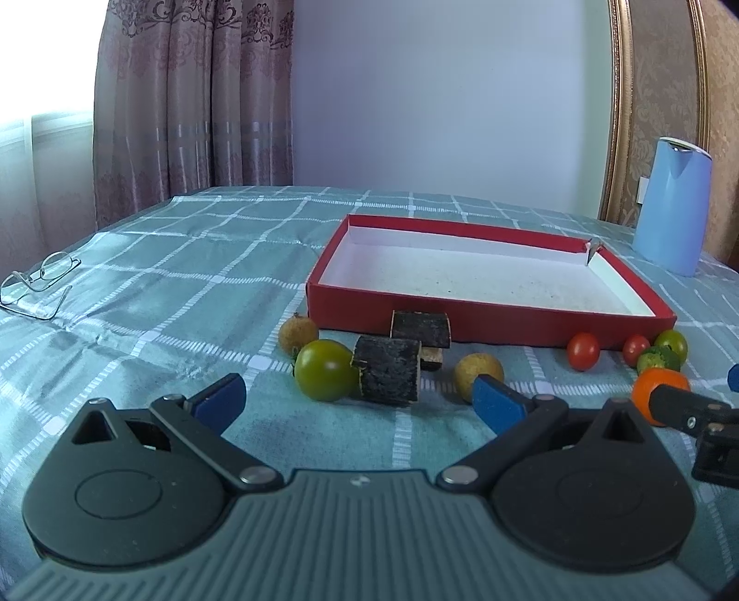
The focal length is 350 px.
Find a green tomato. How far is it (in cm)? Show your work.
Pixel: (324, 376)
Endpoints: (315, 339), (333, 401)
Size in pixels = sqrt((333 - 315)^2 + (401 - 339)^2) = 65 px
Actual size: about 3.2 cm
Depth = focal length * actual size / size in pixels = 350 * 3.2 / 65 = 17.2 cm
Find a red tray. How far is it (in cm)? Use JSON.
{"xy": [485, 321], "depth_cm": 21.3}
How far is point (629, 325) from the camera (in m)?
0.197
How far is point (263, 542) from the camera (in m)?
0.042
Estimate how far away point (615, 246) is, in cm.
47.3
